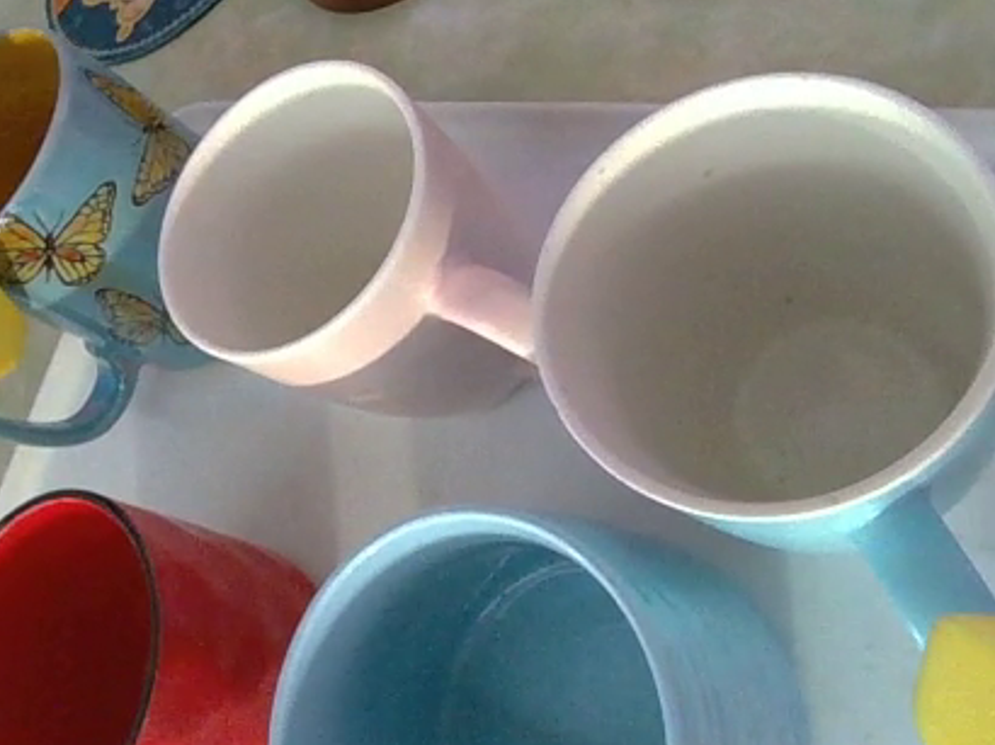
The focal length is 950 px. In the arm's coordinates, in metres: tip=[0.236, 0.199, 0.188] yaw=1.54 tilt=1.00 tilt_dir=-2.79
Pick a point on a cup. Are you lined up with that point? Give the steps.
Cup: at (64, 234)
Going straight down, the gripper lands at: (747, 716)
Error right in the image ≈ -0.165 m
Error up in the image ≈ 0.137 m
Image right, in the arm's axes = (cos(yaw), sin(yaw)) = (cos(1.54), sin(1.54)) = (0.031, 1.000)
Image up, in the arm's axes = (-sin(yaw), cos(yaw)) = (-1.000, 0.031)
Move = error right · image right + error up · image up = -0.165 · (0.031, 1.000) + 0.137 · (-1.000, 0.031) = (-0.142, -0.161) m
Goal = tip + move = (0.236, 0.199) + (-0.142, -0.161) = (0.094, 0.038) m
Length of the move = √((-0.142)² + (-0.161)²) = 0.215 m
Lined up (within 0.02 m)? 0.215 ≥ 0.02, so no
